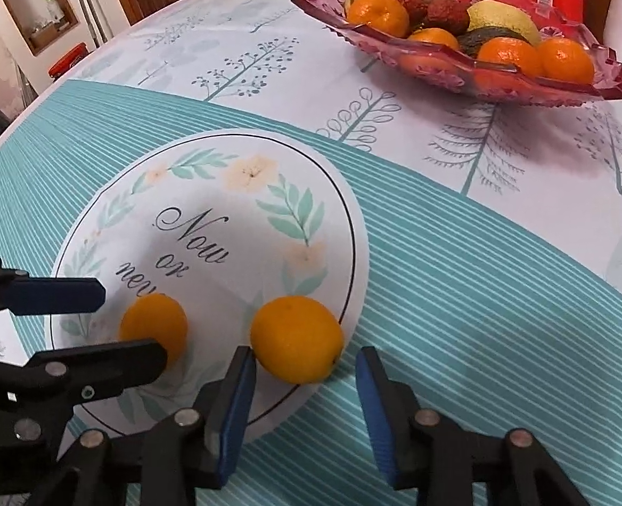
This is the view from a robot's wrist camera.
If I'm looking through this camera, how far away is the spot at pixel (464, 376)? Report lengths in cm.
11.9 cm.
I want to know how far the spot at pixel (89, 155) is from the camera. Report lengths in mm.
232 mm.
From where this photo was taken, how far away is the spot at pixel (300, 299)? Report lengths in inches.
4.7 in.
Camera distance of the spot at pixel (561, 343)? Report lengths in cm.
11.7 cm.
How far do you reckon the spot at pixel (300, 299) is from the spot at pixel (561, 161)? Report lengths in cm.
20.4 cm.
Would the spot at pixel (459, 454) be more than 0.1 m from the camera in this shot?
No.
